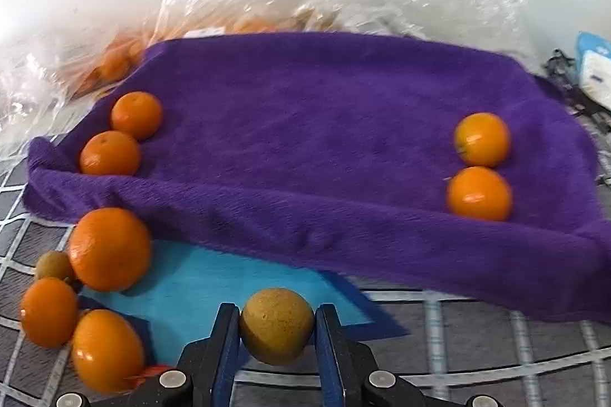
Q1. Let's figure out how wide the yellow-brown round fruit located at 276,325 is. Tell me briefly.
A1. Roughly 2.5 centimetres.

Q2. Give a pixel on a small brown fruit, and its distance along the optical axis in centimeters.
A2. 53,266, 15.6 centimetres

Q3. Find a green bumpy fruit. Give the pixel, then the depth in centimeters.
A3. I don't see the green bumpy fruit anywhere in the frame.

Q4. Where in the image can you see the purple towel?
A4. 326,149

